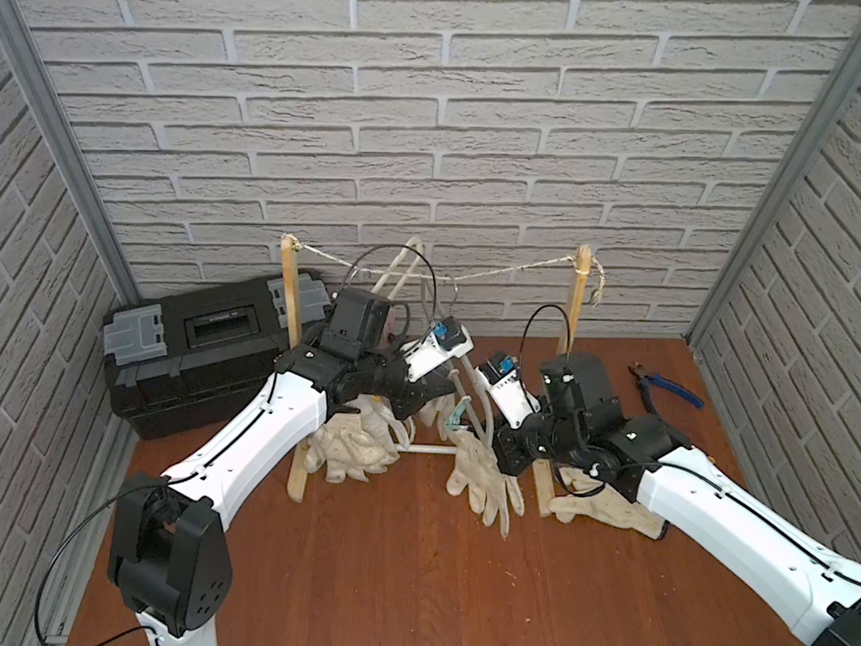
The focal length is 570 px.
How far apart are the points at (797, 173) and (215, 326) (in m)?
1.007
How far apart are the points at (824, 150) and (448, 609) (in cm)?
93.3
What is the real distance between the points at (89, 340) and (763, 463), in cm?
124.3
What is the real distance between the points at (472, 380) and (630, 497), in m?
0.226
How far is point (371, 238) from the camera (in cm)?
109.3
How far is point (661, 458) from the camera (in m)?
0.548
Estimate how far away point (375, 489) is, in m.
0.994
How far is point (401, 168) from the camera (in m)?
0.981
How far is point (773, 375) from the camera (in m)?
1.020
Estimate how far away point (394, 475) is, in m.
1.012
